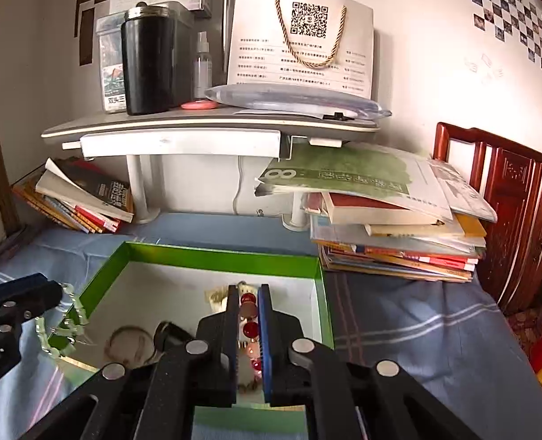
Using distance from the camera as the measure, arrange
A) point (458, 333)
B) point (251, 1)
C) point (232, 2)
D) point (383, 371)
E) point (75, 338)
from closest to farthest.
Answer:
1. point (383, 371)
2. point (75, 338)
3. point (458, 333)
4. point (251, 1)
5. point (232, 2)

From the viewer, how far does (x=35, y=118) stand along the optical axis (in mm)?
469

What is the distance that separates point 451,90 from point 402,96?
143 mm

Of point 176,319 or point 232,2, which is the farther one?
point 232,2

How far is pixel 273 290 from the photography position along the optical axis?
367 mm

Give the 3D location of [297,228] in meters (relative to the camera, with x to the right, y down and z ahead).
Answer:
(0.054, 0.017, 0.564)

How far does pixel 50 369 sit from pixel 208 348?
1.030 ft

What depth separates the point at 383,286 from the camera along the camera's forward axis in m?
0.382

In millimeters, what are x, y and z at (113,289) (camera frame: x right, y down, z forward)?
(-211, 94, 318)

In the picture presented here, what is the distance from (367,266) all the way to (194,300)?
26.3cm

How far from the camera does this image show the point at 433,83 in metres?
0.490

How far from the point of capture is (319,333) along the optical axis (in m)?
0.284

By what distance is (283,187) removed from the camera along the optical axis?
0.340 metres

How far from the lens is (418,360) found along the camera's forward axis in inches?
10.79

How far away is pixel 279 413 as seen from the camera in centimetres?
17.2

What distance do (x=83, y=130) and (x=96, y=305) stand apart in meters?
0.224

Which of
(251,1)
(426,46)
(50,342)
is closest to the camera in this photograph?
(50,342)

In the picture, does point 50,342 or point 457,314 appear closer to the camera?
point 50,342

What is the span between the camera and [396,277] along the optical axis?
40.7 cm

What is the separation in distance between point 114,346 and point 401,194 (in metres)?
0.402

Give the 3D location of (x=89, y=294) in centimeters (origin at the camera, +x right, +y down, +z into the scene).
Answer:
(-21.4, 8.9, 26.4)

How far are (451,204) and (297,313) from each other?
261 millimetres

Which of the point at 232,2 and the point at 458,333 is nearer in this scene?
the point at 458,333
